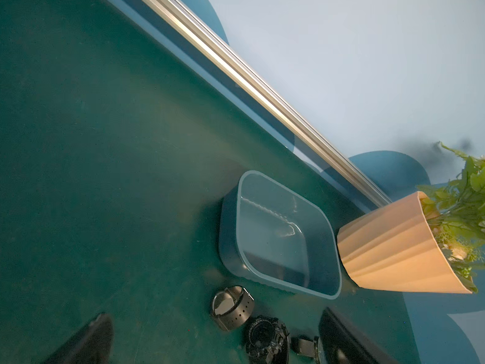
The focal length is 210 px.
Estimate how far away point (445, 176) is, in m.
0.535
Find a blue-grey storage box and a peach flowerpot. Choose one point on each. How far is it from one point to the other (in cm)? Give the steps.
Blue-grey storage box: at (278, 245), depth ≈ 38.7 cm
Peach flowerpot: at (393, 258), depth ≈ 41.0 cm
Gap across the image ≈ 23.8 cm
Depth gap = 41.0 − 38.7 = 2.3 cm
Total distance = √(gap across the image² + depth gap²) = √(23.8² + 2.3²) = 23.9 cm
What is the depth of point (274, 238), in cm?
38.9
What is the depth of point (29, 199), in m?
0.213
